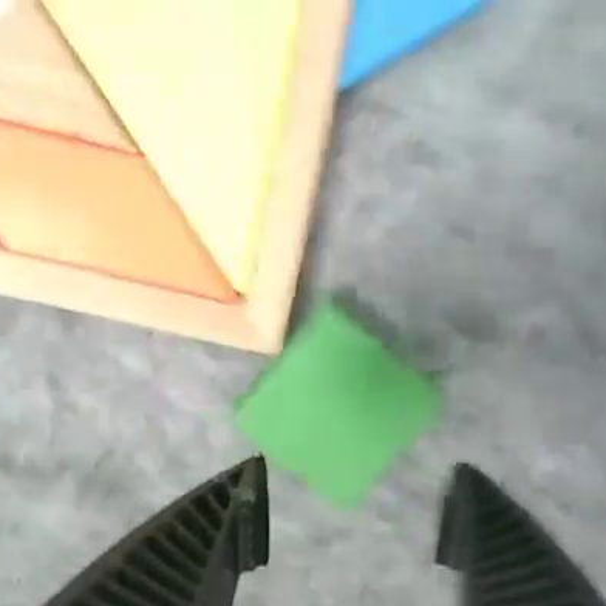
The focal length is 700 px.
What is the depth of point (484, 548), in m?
0.103
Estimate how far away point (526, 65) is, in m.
0.146
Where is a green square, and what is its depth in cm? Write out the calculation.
Pixel: (339, 407)
Opposite edges: (288, 468), (398, 335)
Apparent size = sqrt((398 - 288)**2 + (468 - 335)**2) = 173 px
True size ~ 4.1 cm
Distance = focal length * true size / apparent size = 700 * 4.1 / 173 = 16.6 cm
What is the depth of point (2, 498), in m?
0.178
